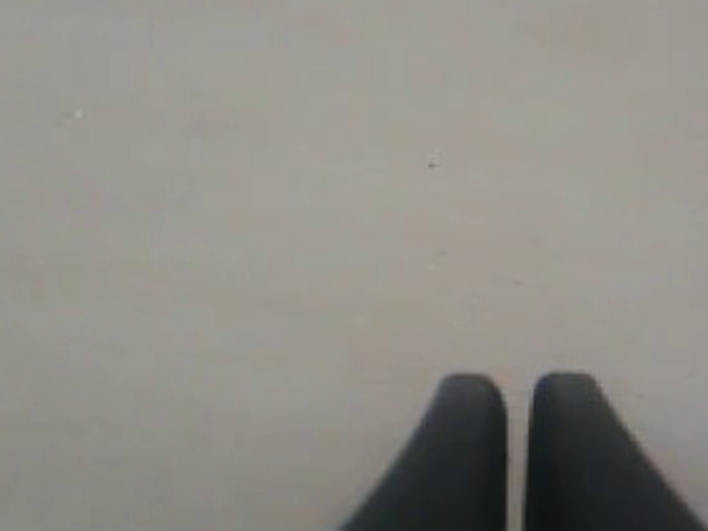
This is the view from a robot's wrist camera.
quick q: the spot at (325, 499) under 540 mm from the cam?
Yes

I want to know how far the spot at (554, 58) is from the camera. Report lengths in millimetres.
583 mm

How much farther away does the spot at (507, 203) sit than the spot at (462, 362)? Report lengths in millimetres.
77 mm

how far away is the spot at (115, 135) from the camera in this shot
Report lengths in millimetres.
508 mm

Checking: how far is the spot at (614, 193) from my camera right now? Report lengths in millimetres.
488 mm

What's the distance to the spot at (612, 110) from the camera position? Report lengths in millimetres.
545 mm

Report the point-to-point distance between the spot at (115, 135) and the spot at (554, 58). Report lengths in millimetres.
210 mm

